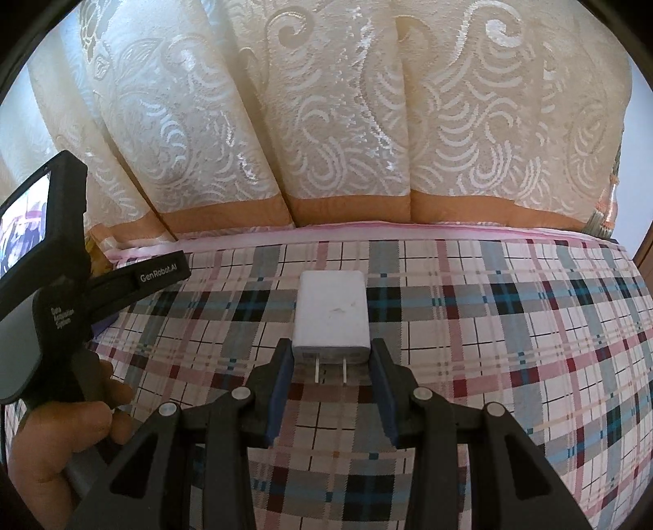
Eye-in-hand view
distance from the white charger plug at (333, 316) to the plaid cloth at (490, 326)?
~95 mm
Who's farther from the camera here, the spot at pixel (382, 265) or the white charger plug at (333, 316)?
I think the spot at pixel (382, 265).
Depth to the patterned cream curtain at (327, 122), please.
It's 135 mm away.
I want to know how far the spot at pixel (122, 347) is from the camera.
Maybe 150 mm.
